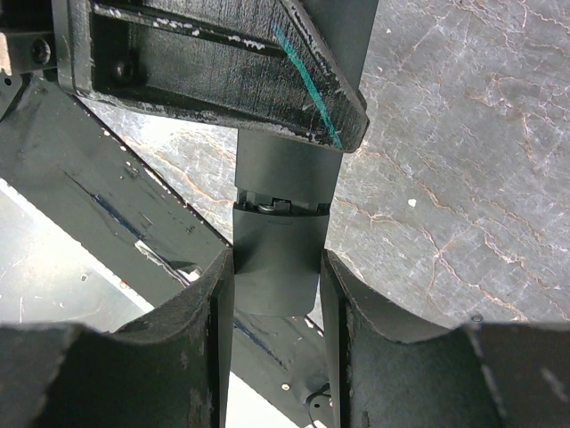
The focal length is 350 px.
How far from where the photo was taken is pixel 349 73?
10.6 centimetres

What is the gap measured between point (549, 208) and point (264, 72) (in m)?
0.296

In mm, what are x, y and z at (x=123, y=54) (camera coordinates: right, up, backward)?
(-45, 45, -97)

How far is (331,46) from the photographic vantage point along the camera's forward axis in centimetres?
10.1

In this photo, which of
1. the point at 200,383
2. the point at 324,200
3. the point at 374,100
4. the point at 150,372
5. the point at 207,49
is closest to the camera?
the point at 150,372

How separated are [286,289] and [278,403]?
1.016ft

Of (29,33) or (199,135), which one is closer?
(29,33)

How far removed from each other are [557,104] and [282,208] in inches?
10.00

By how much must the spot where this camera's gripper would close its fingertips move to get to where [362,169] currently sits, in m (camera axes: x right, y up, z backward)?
(0.068, 0.056, -0.144)

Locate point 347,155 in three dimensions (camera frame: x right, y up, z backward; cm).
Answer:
(5.4, 4.9, -29.1)

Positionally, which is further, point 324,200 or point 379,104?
point 379,104

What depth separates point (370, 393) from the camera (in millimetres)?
64

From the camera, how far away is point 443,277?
321mm

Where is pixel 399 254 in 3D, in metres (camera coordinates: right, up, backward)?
(0.106, -0.036, -0.317)

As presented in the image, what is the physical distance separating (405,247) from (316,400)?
0.668 ft

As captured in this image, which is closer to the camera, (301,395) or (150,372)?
(150,372)

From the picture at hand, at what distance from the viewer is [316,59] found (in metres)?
0.096

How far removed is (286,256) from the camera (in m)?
0.139

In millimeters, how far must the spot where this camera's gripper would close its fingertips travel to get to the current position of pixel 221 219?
185

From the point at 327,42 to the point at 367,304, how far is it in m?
0.074

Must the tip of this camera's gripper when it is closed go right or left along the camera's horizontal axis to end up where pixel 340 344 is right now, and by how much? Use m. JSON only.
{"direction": "right", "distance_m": 0.017}

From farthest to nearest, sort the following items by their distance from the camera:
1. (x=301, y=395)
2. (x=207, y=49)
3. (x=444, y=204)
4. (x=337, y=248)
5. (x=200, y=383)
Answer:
1. (x=301, y=395)
2. (x=337, y=248)
3. (x=444, y=204)
4. (x=207, y=49)
5. (x=200, y=383)

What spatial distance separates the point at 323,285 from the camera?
0.416 feet

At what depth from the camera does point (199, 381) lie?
0.072 metres

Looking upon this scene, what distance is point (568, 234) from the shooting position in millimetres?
292

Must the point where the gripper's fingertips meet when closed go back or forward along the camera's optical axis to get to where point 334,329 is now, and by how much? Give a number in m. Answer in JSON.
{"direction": "back", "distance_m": 0.048}

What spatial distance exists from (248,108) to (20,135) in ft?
1.031
